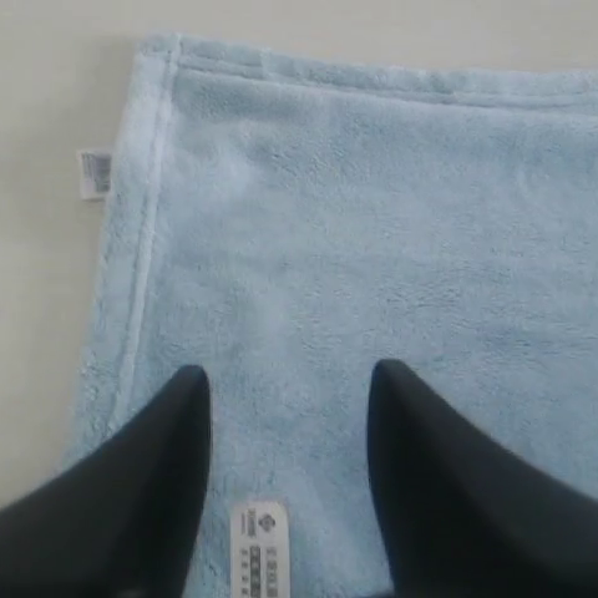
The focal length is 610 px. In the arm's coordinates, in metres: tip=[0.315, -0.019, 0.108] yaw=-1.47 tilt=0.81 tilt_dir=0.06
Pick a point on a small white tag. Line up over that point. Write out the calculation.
Small white tag: pixel (92, 172)
Where the gripper would land: (279, 500)
Offset right in the image ≈ -0.092 m
Offset up in the image ≈ 0.153 m
Image right, in the arm's axes = (cos(yaw), sin(yaw)) = (cos(-1.47), sin(-1.47)) = (0.101, -0.995)
Image up, in the arm's axes = (-sin(yaw), cos(yaw)) = (0.995, 0.101)
Move = offset right × image right + offset up × image up = -0.092 × (0.101, -0.995) + 0.153 × (0.995, 0.101) = (0.143, 0.107) m
New position = tip + move = (0.315, -0.019) + (0.143, 0.107) = (0.458, 0.088) m
Length of the move = √(0.143² + 0.107²) = 0.179 m
Lined up to begin with (within 0.02 m)? 0.179 ≥ 0.02, so no
